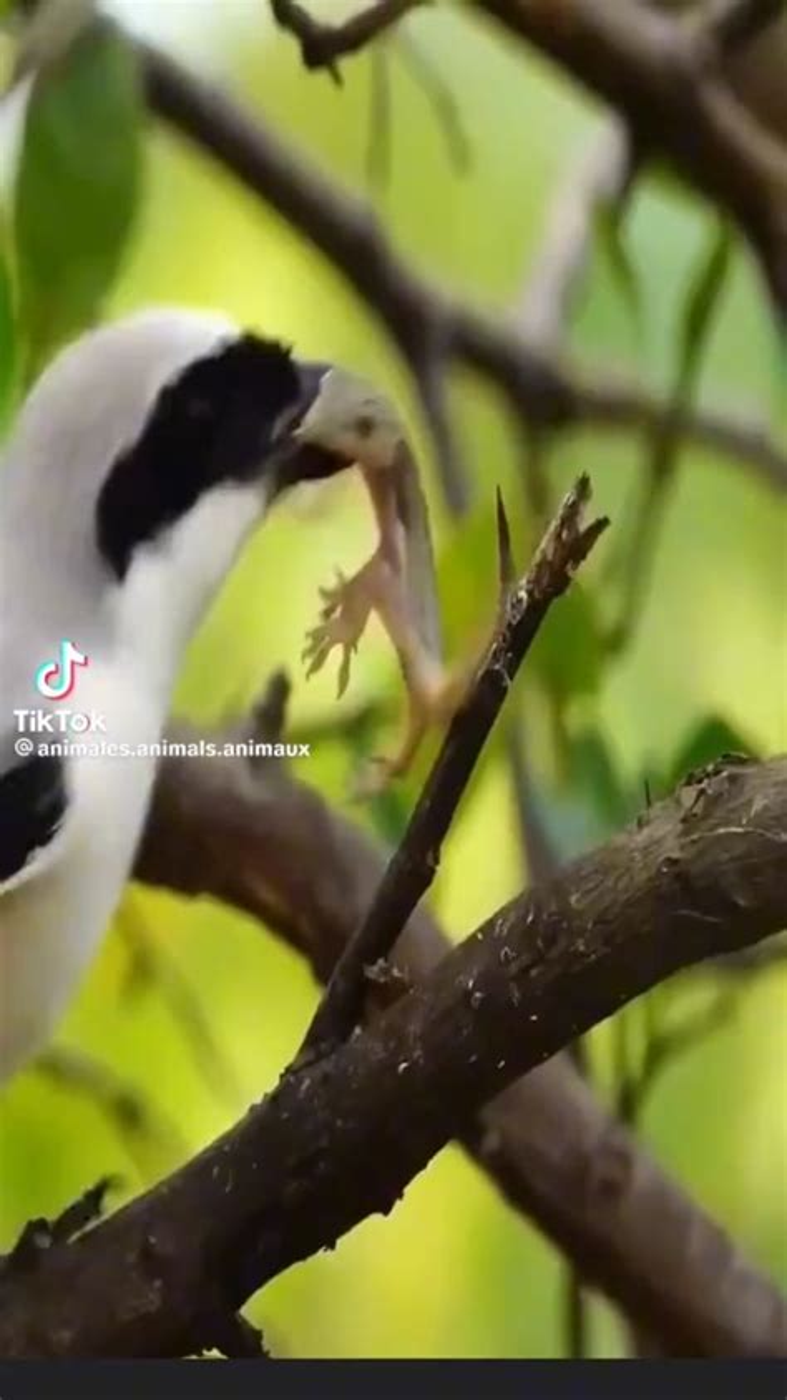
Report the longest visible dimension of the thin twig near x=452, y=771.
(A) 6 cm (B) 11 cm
A

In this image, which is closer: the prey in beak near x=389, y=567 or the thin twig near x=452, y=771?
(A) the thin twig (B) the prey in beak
A

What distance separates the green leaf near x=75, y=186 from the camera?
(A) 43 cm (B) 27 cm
A

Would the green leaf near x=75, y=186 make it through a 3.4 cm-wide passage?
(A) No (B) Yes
B

